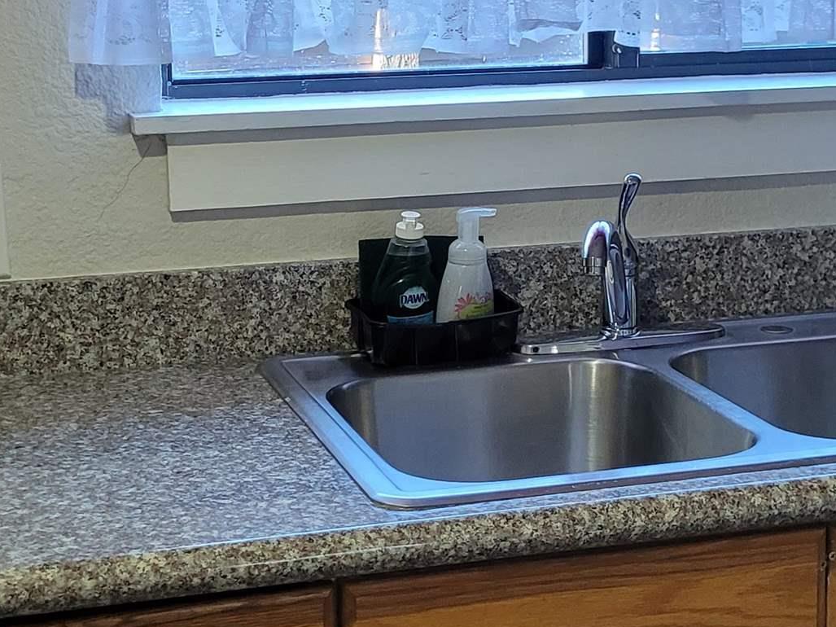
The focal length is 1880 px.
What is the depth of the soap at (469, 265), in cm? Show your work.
Endpoints: (467, 206), (464, 319)
Actual size ~ 12.9 cm
Size in pixels = sqrt((467 - 464)**2 + (319 - 206)**2) = 113 px
Depth = focal length * actual size / size in pixels = 1880 * 12.9 / 113 = 214.6 cm
